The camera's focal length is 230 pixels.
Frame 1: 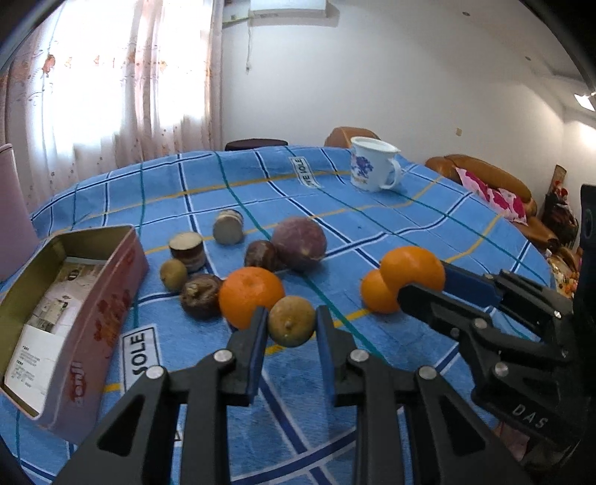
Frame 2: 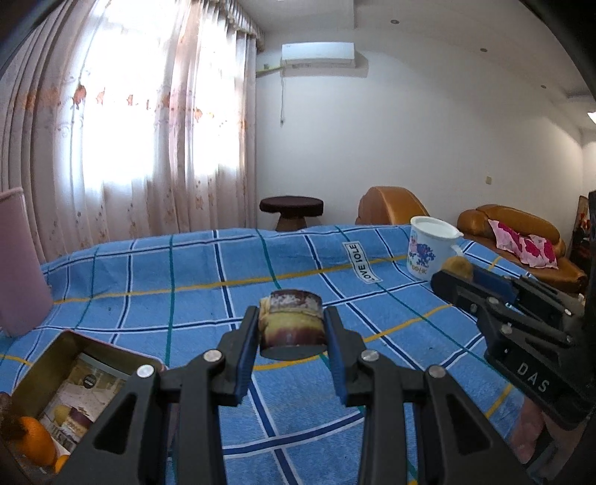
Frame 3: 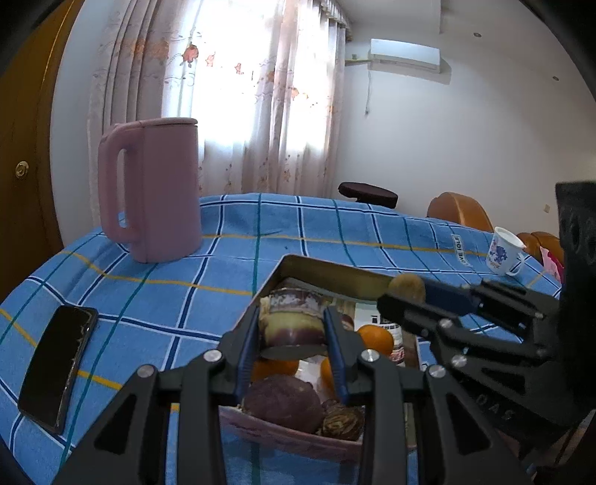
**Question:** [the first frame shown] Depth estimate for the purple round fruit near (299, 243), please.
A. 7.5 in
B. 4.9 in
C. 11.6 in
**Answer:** A

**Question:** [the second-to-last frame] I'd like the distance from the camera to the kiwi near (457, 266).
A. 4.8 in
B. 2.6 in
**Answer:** A

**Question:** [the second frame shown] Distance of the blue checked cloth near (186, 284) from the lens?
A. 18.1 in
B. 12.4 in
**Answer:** B

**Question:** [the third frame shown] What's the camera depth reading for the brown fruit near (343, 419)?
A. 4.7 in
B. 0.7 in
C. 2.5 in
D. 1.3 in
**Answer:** A

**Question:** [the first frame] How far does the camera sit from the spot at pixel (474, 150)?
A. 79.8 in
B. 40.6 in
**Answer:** A

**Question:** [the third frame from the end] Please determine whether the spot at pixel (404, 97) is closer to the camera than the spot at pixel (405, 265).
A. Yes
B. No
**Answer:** B

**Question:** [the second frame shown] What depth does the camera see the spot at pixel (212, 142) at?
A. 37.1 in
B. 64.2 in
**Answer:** B

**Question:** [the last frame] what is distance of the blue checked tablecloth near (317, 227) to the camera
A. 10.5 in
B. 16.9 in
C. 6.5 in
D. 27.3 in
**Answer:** B

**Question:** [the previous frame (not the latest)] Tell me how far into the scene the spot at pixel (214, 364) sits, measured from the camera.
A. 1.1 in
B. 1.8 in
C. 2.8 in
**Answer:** C

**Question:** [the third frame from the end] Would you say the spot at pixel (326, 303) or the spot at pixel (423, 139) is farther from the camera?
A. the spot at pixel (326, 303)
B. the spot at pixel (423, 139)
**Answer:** B

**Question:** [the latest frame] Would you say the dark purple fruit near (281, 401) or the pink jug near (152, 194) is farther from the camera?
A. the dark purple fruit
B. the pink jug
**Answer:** B

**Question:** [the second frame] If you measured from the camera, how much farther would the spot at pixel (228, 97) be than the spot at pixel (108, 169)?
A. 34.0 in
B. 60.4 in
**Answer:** A

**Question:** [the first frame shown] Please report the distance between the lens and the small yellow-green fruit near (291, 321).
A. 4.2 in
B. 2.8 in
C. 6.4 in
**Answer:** A

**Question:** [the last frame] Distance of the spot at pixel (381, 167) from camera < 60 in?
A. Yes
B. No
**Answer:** B

